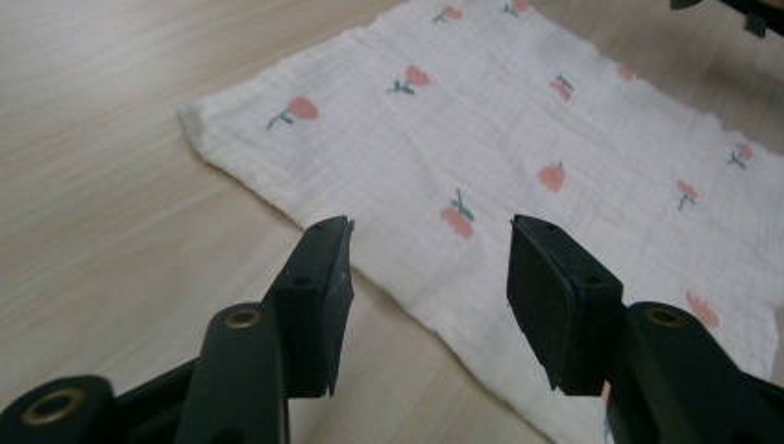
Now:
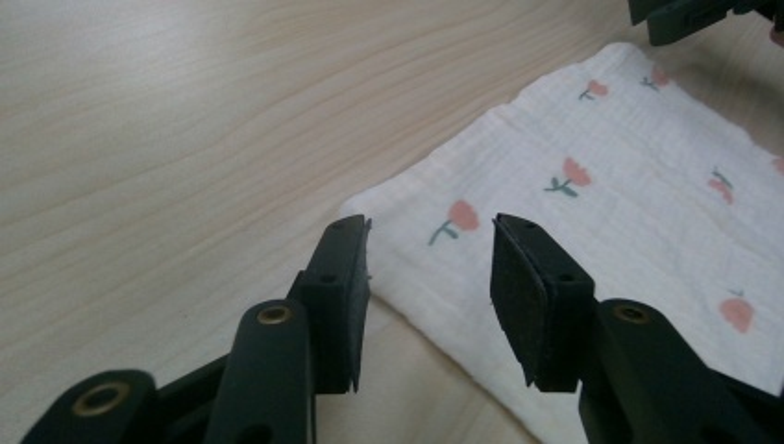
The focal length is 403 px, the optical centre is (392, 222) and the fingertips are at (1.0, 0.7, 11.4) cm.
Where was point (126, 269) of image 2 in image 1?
out of view
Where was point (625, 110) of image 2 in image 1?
[478, 29]
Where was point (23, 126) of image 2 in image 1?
out of view
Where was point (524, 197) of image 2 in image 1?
[365, 96]
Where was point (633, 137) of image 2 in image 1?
[480, 50]
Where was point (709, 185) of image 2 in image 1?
[549, 86]
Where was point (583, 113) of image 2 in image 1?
[435, 33]
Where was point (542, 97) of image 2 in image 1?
[397, 20]
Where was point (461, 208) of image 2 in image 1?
[300, 102]
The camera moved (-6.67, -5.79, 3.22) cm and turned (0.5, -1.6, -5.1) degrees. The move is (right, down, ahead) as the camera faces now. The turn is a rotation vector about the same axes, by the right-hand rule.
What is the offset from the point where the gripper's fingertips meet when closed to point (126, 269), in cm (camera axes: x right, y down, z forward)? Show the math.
Match in image 1: out of view, so can't triangulate
Depth ≈ 13.2 cm
Right of the camera = (x - centre x) × depth / focal length = (126 - 392) × 13.2 / 403 = -8.7 cm
Down from the camera = (y - centre y) × depth / focal length = (269 - 222) × 13.2 / 403 = 1.5 cm
From the fingertips = (right, down, depth) - fingertips = (-8.7, 1.5, 13.2) - (1.0, 0.7, 11.4) = (-9.7, 0.8, 1.8) cm
Between the fingers? no
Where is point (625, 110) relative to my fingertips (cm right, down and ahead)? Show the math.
Match in image 1: (478, 29)
Lens distortion: small
With the camera's turn undone = (478, 29) rotated by (-0.5, 1.6, 5.1) degrees = (506, 41)
Parallax in x = 506 - 625 = -119 px
Pixels from centre = 506 - 392 = 114 px
Depth = (focal length × move right - pixels from centre × move ahead) / parallax = (403 × (-6.67) - 114 × 3.22) / (-119) = (-2688.01 - 367.08) / (-119) = -3055.09 / (-119) = 25.7 cm
Right of the camera ≈ 15.1 cm
Down from the camera ≈ -7.2 cm
From the fingertips = (right, down, depth) - fingertips = (15.1, -7.2, 25.7) - (1.0, 0.7, 11.4) = (14.1, -7.9, 14.3) cm
Between the fingers? no
